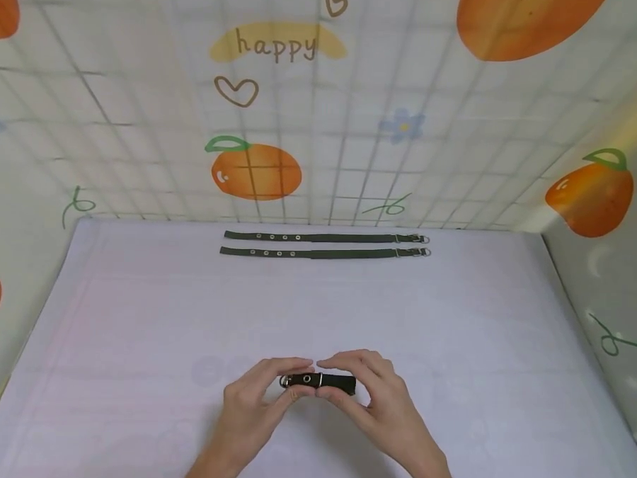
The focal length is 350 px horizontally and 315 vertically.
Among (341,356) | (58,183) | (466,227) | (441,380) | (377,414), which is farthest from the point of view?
(466,227)

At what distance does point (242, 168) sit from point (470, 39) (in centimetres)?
38.7

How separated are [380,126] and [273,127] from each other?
16.0 cm

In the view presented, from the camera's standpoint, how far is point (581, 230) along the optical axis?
649 millimetres

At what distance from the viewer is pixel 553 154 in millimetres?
569

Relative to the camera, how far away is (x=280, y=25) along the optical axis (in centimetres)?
40.6

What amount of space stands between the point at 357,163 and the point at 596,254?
453 mm

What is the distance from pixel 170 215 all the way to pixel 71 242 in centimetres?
21.1

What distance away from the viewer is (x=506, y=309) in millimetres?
671

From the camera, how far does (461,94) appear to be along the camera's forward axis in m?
0.47

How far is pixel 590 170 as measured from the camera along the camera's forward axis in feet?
2.04

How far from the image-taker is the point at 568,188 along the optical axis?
677 millimetres

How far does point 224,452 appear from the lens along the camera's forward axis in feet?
1.23

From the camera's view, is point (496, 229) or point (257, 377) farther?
point (496, 229)

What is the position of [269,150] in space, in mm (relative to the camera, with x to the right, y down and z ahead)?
(-79, -159, 575)

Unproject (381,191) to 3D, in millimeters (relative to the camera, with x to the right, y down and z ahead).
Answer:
(120, -99, 667)

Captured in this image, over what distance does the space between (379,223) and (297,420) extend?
0.46 m

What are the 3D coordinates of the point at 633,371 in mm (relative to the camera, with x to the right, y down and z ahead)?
(493, 230, 536)

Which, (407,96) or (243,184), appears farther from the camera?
(243,184)

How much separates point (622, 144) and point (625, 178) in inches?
2.45

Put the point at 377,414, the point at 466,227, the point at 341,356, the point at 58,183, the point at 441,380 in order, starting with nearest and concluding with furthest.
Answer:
1. the point at 377,414
2. the point at 341,356
3. the point at 441,380
4. the point at 58,183
5. the point at 466,227

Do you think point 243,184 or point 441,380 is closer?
point 441,380

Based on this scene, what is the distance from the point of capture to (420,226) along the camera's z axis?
0.78 metres
